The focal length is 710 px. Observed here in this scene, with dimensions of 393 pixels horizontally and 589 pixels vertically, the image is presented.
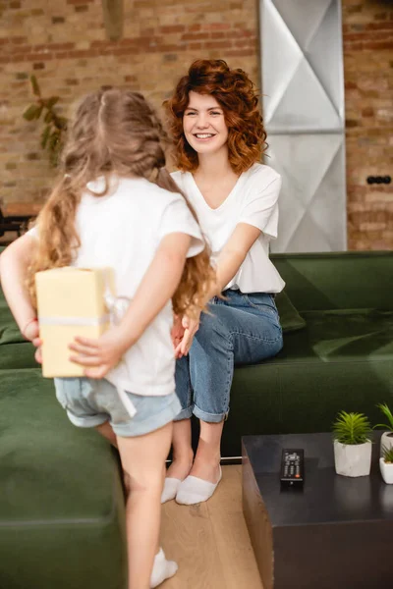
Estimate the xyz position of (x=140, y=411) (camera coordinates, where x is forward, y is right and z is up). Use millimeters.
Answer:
(1404, -112, -232)

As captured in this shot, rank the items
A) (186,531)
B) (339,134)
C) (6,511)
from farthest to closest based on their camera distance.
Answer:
1. (339,134)
2. (186,531)
3. (6,511)

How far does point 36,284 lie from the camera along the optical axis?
1.30 metres

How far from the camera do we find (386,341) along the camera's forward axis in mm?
2529

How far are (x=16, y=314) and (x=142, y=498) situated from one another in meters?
0.47

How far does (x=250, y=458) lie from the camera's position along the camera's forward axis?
1.84 meters

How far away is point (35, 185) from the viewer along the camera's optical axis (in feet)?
21.0

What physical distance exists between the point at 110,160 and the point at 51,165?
5145 millimetres

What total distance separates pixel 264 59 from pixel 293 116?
498 millimetres

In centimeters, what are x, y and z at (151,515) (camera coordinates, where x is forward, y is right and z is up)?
(149, -9, -47)

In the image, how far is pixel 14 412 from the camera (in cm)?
193

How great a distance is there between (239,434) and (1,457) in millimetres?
949

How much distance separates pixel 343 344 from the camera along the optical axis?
2.50m

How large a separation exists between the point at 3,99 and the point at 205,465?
16.2 feet

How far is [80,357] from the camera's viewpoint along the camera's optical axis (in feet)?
4.30

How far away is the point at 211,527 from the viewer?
78.5 inches

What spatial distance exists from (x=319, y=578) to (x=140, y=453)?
475 millimetres

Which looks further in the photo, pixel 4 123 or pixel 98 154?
pixel 4 123

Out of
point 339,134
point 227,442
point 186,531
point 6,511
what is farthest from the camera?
point 339,134

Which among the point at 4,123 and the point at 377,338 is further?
the point at 4,123

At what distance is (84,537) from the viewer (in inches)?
53.6

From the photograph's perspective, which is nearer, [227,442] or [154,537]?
[154,537]

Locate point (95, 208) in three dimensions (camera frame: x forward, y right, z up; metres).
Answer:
(1.39, -0.20, 0.17)
